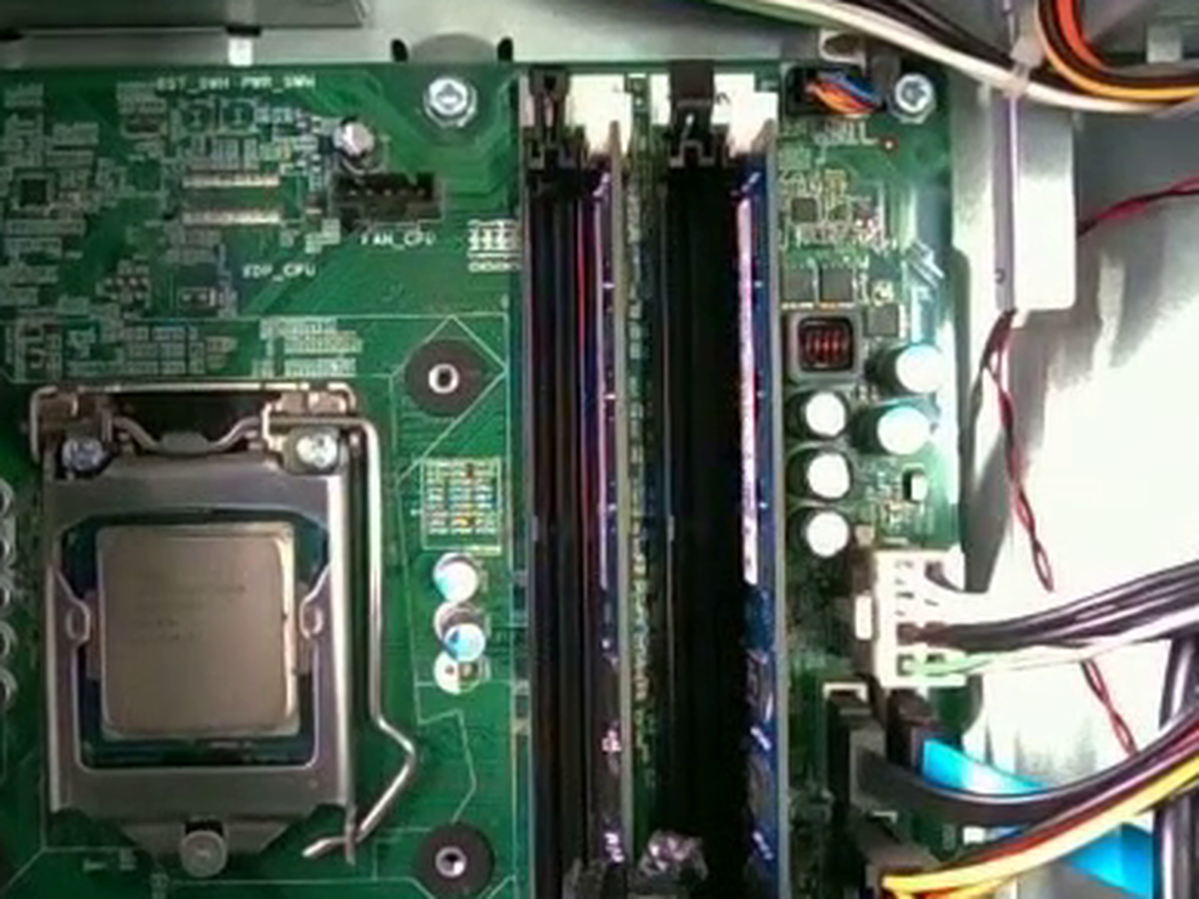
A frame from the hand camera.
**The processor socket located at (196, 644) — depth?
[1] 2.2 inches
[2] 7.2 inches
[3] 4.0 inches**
[2] 7.2 inches

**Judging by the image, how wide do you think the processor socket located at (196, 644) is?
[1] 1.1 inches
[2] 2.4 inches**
[1] 1.1 inches

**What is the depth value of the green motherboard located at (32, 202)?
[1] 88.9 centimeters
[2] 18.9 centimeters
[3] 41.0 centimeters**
[2] 18.9 centimeters

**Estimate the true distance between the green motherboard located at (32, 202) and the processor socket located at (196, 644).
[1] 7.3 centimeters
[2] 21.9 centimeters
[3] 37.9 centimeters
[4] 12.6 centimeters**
[1] 7.3 centimeters

